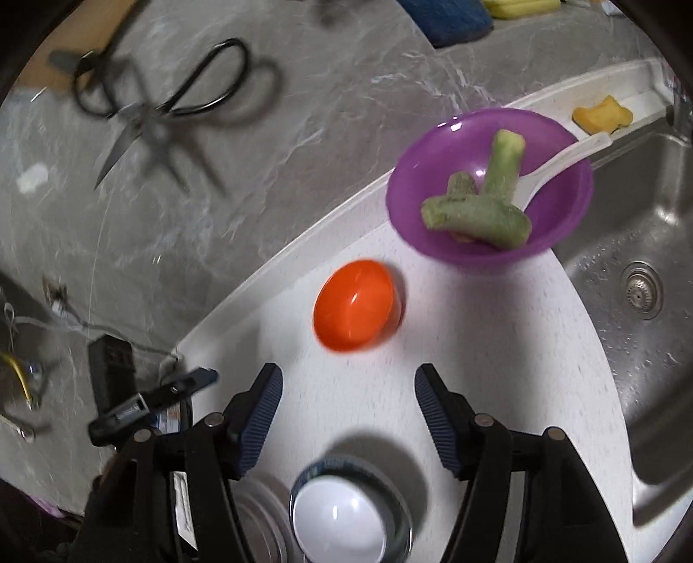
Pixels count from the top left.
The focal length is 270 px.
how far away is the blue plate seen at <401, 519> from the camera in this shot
It's roughly 155 mm from the lens.
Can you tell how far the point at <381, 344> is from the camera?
281 mm.
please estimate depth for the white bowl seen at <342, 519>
172 mm.
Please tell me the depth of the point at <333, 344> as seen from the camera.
Roughly 288 mm.
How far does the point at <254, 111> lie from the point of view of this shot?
About 221 mm from the camera.
